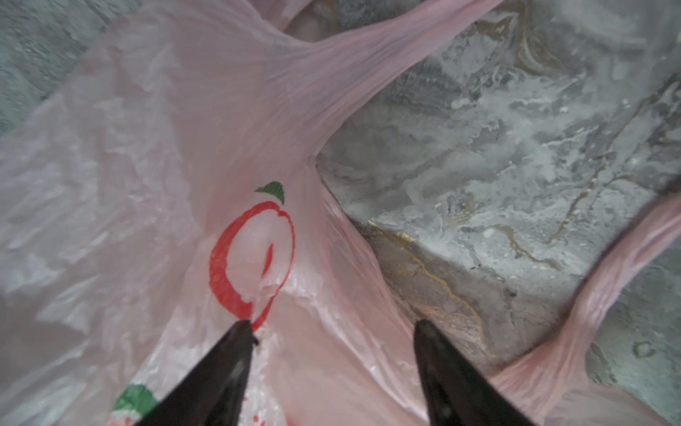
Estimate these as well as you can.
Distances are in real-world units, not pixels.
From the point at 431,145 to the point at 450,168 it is 1.4 centimetres.
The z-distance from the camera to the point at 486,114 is 10.6 centimetres.
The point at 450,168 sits 11.4 centimetres from the camera.
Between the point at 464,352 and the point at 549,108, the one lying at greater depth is the point at 464,352.
